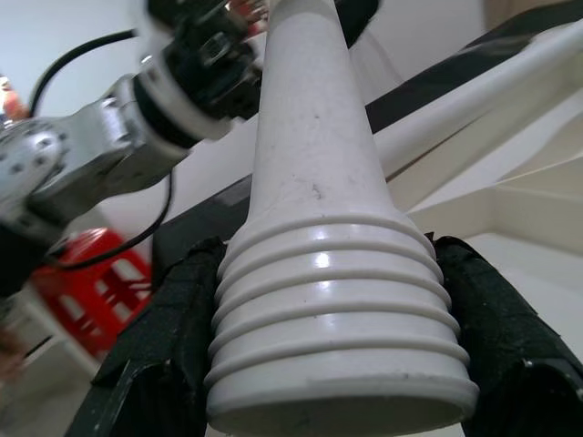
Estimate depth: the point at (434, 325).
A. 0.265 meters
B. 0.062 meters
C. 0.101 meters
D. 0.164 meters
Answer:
B
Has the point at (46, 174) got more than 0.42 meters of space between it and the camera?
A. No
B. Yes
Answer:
A
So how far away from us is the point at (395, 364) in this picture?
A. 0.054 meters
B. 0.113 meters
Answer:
A
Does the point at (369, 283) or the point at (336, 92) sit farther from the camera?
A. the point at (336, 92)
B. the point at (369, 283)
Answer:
A
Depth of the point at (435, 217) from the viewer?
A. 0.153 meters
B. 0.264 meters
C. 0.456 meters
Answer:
B
